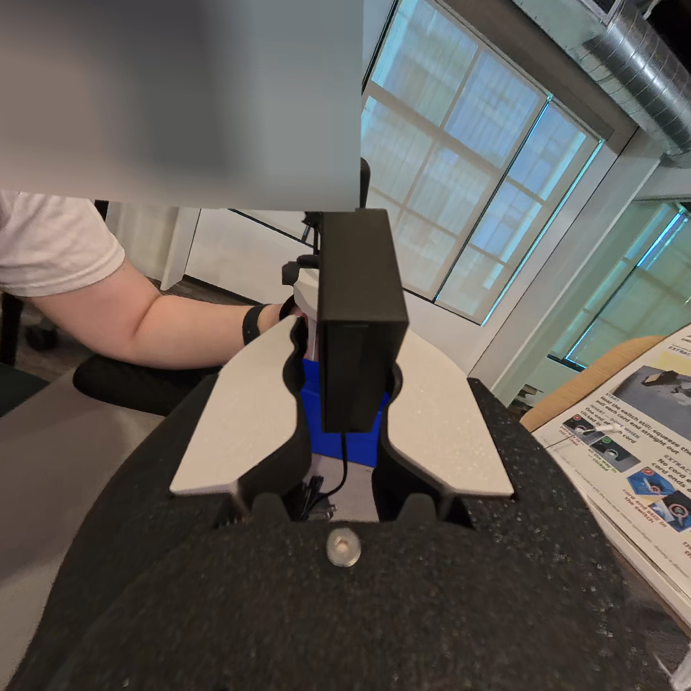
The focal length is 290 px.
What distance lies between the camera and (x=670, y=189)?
244.2cm

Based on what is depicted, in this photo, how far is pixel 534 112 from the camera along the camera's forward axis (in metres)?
2.648

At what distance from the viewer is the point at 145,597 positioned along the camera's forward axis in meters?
0.043

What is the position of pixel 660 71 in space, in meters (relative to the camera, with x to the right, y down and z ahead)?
(2.097, -1.826, 1.931)

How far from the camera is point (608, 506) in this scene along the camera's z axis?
30.6 centimetres

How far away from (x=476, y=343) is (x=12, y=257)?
3.744 m

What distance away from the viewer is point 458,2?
7.213ft

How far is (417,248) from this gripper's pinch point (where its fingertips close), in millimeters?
3131

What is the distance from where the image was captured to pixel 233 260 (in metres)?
2.708

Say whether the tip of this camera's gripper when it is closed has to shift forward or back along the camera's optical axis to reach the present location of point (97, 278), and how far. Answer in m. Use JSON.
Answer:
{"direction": "forward", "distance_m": 0.182}

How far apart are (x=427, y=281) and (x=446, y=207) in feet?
2.440

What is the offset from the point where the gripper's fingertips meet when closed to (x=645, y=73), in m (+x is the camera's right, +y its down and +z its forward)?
(2.010, -1.809, 1.797)

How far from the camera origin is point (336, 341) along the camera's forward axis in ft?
0.269

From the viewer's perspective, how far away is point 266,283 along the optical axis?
283.8 cm

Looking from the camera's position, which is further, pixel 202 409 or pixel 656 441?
pixel 656 441

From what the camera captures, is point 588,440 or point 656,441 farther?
point 588,440

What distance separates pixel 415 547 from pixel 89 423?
383mm

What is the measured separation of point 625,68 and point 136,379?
3.255 m

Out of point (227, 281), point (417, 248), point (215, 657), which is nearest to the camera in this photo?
point (215, 657)

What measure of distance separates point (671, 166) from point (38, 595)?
13.597ft

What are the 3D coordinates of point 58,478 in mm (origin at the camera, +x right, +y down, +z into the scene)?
(-247, 115, 249)

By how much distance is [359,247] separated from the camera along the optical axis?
0.091 meters

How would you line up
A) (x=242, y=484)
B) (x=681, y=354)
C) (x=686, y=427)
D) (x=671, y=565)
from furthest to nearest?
(x=681, y=354) > (x=686, y=427) > (x=671, y=565) > (x=242, y=484)

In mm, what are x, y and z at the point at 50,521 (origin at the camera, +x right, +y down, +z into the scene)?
(-226, 135, 223)

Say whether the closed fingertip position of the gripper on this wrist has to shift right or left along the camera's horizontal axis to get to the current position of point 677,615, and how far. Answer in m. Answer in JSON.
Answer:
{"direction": "right", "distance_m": 0.272}

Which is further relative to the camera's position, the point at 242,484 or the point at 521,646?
the point at 242,484

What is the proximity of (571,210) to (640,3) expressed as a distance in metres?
1.437
